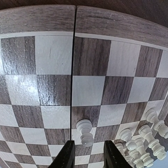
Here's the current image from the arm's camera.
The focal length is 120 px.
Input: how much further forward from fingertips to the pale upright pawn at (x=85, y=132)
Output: 1.8 centimeters
